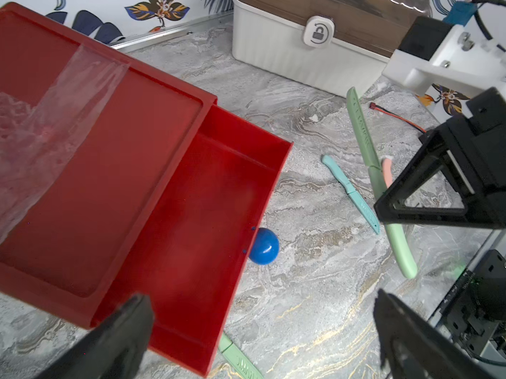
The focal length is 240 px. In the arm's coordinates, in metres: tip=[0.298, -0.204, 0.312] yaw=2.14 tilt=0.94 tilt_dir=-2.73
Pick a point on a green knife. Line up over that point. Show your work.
Green knife: pixel (232, 353)
Where the gripper would land: (222, 300)
Gap right in the image ≈ 0.018 m
Gap up in the image ≈ -0.063 m
Image right, in the arm's axes = (cos(yaw), sin(yaw)) = (cos(2.14), sin(2.14)) = (-0.539, 0.842)
Image up, in the arm's axes = (-sin(yaw), cos(yaw)) = (-0.842, -0.539)
Move = gap right × image right + gap up × image up = 0.018 × (-0.539, 0.842) + (-0.063) × (-0.842, -0.539) = (0.043, 0.049) m
New position = tip + move = (0.298, -0.204) + (0.043, 0.049) = (0.341, -0.155) m
Length of the move = √(0.043² + 0.049²) = 0.065 m
Already lined up (within 0.02 m)? 0.065 ≥ 0.02, so no
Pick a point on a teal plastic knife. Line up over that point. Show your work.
Teal plastic knife: pixel (328, 160)
Where the gripper would land: (222, 300)
Gap right in the image ≈ 0.192 m
Gap up in the image ≈ 0.233 m
Image right, in the arm's axes = (cos(yaw), sin(yaw)) = (cos(2.14), sin(2.14)) = (-0.539, 0.842)
Image up, in the arm's axes = (-sin(yaw), cos(yaw)) = (-0.842, -0.539)
Move = gap right × image right + gap up × image up = 0.192 × (-0.539, 0.842) + 0.233 × (-0.842, -0.539) = (-0.300, 0.036) m
New position = tip + move = (0.298, -0.204) + (-0.300, 0.036) = (-0.002, -0.168) m
Length of the move = √((-0.300)² + 0.036²) = 0.302 m
Already lined up (within 0.02 m)? 0.302 ≥ 0.02, so no
